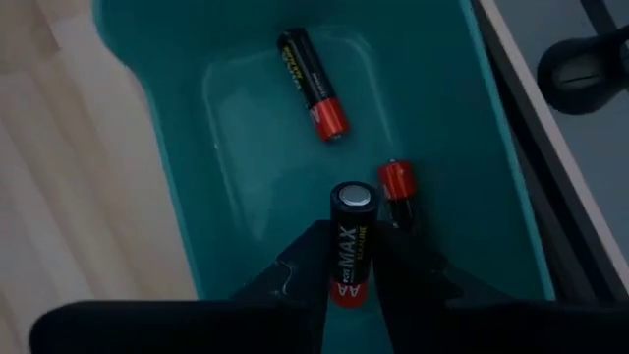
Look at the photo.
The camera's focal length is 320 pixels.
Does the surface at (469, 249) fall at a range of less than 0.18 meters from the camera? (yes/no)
Yes.

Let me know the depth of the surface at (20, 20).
Roughly 0.148 meters from the viewpoint.

